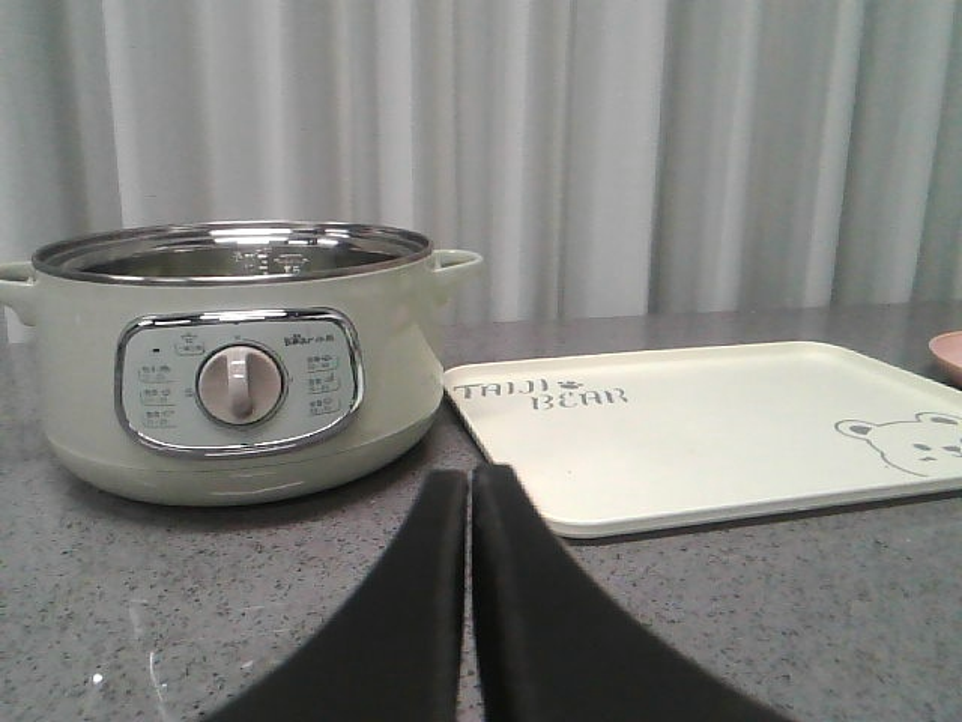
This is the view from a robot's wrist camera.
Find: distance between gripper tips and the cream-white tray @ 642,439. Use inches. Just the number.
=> 15.7
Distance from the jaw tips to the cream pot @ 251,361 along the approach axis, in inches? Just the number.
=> 9.0
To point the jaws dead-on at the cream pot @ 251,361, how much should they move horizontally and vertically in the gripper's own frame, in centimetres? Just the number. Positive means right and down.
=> [-9.8, 7.5]
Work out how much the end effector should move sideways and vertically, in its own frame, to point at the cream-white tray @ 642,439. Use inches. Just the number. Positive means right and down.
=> [5.0, 7.1]
